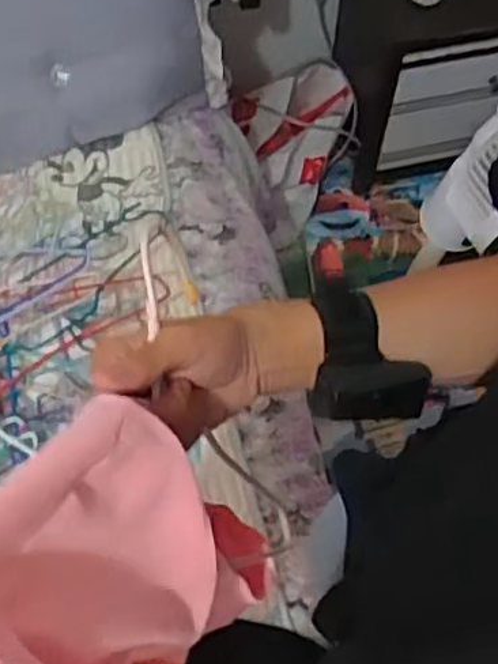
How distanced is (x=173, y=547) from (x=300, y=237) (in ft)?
4.331

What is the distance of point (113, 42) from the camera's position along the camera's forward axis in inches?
44.83

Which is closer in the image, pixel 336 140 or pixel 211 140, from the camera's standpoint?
pixel 211 140

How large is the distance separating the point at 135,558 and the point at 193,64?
0.973 m

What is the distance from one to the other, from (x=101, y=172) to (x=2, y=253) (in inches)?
8.11

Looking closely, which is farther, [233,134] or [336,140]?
[336,140]

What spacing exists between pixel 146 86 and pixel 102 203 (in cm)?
18.6

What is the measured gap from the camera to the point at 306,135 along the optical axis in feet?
4.930

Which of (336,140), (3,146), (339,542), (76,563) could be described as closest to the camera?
(76,563)

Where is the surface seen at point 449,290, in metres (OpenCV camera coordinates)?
(0.130, -0.027, 0.516)

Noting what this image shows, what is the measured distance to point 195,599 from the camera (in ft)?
1.355

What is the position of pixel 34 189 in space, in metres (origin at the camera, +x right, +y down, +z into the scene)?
(-0.317, -0.210, 1.219)

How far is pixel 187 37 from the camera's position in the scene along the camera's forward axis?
3.877 ft

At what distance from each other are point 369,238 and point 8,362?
87.8 centimetres

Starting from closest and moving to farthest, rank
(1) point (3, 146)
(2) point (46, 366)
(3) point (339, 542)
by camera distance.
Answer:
(3) point (339, 542)
(2) point (46, 366)
(1) point (3, 146)

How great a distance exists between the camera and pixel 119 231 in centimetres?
113.5

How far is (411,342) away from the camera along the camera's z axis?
507 mm

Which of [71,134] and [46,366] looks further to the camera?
[71,134]

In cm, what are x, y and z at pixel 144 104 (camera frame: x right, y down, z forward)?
(-15.3, -33.5, 120.8)

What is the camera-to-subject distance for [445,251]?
1.188 metres

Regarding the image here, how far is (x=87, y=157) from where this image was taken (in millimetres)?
1207

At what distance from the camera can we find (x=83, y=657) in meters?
0.335

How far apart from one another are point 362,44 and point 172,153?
0.665 meters
